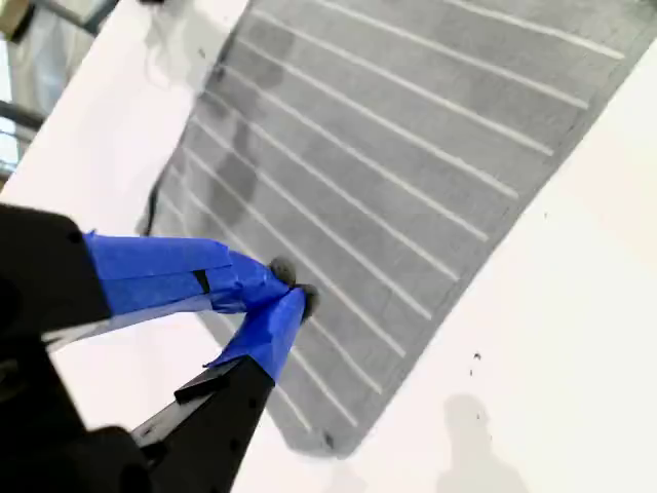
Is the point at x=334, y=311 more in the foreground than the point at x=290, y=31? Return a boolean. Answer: True
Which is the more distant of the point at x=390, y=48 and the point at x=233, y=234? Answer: The point at x=233, y=234 is further.
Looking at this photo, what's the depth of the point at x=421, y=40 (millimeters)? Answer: Roughly 274 mm.
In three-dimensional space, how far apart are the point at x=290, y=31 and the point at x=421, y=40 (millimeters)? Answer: Roughly 119 mm in a straight line.
